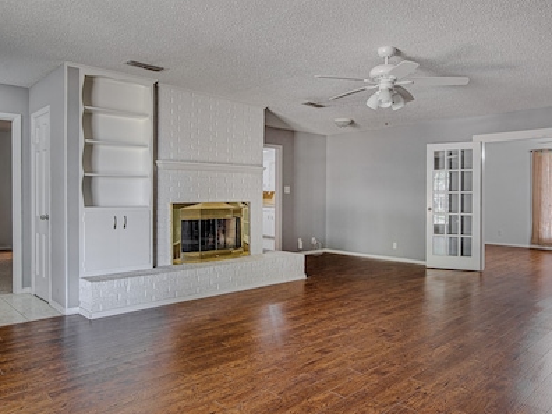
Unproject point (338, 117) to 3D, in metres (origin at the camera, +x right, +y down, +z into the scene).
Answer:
(1.05, -1.48, 6.98)

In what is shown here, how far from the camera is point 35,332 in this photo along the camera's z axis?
3845 mm

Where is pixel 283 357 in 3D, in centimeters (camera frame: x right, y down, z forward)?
(7, 112, 314)

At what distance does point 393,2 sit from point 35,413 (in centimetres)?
332

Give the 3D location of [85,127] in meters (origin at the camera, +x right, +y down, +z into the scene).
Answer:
(-2.00, -0.84, 4.65)

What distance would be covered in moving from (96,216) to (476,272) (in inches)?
215

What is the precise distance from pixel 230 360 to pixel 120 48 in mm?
2880

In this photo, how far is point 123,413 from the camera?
2.39 metres

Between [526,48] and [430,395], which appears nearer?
[430,395]

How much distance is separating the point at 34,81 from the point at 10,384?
363 cm

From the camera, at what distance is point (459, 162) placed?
6.69 metres

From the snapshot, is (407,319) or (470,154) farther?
(470,154)

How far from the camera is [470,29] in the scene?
3.22m

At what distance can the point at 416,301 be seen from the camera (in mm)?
4708

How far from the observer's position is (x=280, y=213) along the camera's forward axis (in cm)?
801

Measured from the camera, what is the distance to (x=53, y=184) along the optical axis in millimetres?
4744

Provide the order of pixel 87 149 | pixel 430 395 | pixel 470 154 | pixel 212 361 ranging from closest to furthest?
1. pixel 430 395
2. pixel 212 361
3. pixel 87 149
4. pixel 470 154

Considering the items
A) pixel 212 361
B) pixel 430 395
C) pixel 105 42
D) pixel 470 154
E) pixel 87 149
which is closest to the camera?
pixel 430 395

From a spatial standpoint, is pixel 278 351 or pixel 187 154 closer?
pixel 278 351

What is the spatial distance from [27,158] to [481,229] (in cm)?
647

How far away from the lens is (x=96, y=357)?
322cm

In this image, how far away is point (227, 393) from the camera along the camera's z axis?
2593mm

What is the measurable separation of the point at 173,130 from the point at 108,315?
226cm
